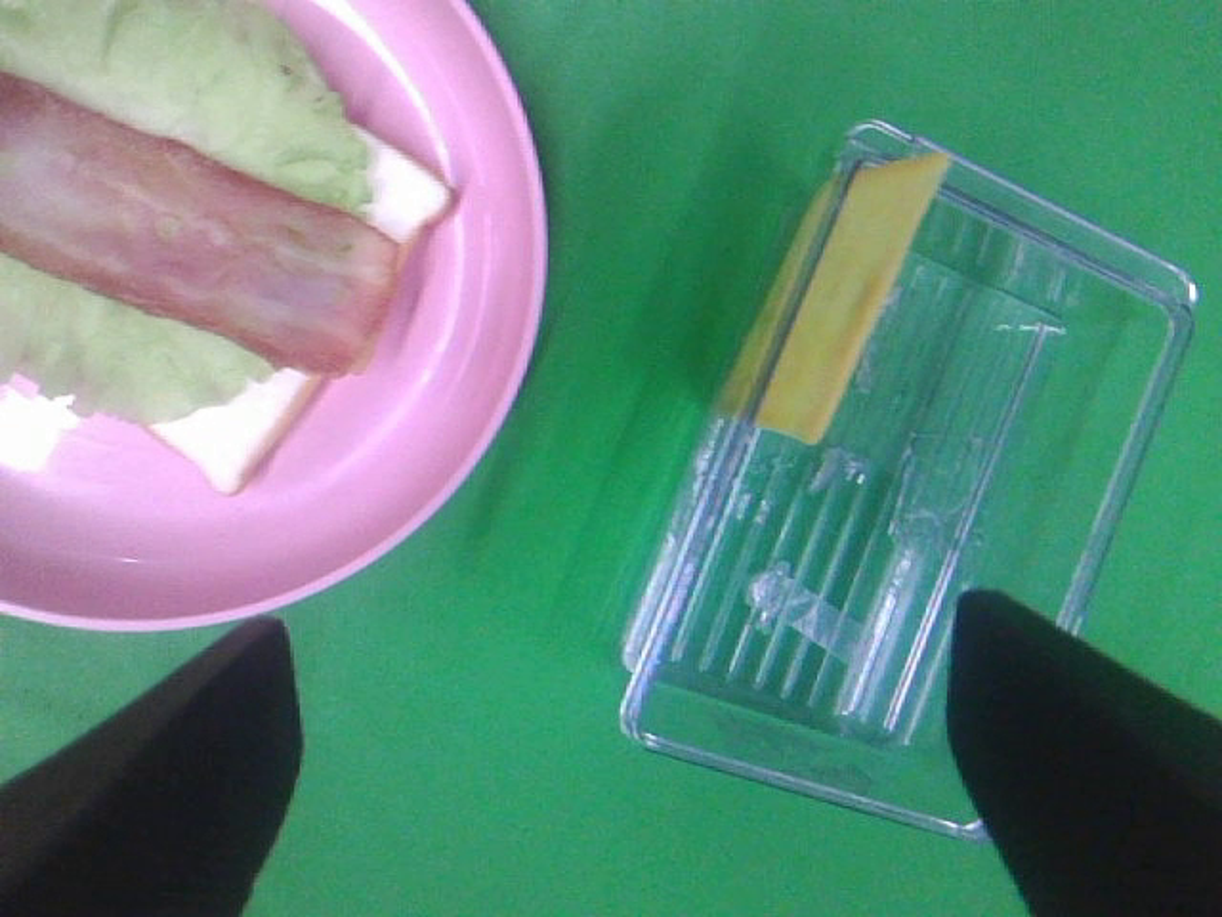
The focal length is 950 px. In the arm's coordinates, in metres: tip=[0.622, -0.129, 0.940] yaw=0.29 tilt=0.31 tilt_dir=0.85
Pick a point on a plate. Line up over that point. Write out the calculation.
Plate: at (117, 535)
Where the gripper would land: (442, 411)
Error right in the picture ≈ -0.092 m
Error up in the picture ≈ -0.033 m
Picture right, in the arm's axes = (cos(yaw), sin(yaw)) = (cos(0.29), sin(0.29)) = (0.958, 0.286)
Picture up, in the arm's axes = (-sin(yaw), cos(yaw)) = (-0.286, 0.958)
Move = error right × picture right + error up × picture up = -0.092 × (0.958, 0.286) + (-0.033) × (-0.286, 0.958) = (-0.079, -0.058) m
Goal = tip + move = (0.622, -0.129) + (-0.079, -0.058) = (0.543, -0.187) m
Distance to move = √((-0.079)² + (-0.058)²) = 0.098 m
Lined up already (within 0.02 m)? 0.098 ≥ 0.02, so no
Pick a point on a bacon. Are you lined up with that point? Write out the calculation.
Bacon: at (111, 209)
Where the gripper would land: (442, 411)
Error right in the picture ≈ -0.084 m
Error up in the picture ≈ 0.058 m
Picture right, in the arm's axes = (cos(yaw), sin(yaw)) = (cos(0.29), sin(0.29)) = (0.958, 0.286)
Picture up, in the arm's axes = (-sin(yaw), cos(yaw)) = (-0.286, 0.958)
Move = error right × picture right + error up × picture up = -0.084 × (0.958, 0.286) + 0.058 × (-0.286, 0.958) = (-0.097, 0.032) m
Goal = tip + move = (0.622, -0.129) + (-0.097, 0.032) = (0.525, -0.097) m
Distance to move = √((-0.097)² + 0.032²) = 0.102 m
Lined up (within 0.02 m)? 0.102 ≥ 0.02, so no
